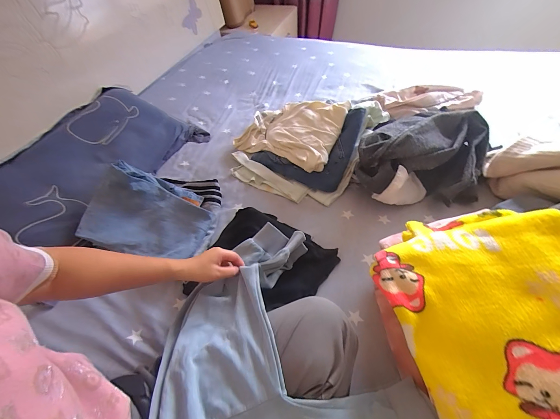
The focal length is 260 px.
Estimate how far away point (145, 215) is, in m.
0.607
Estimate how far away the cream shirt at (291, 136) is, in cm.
80.1
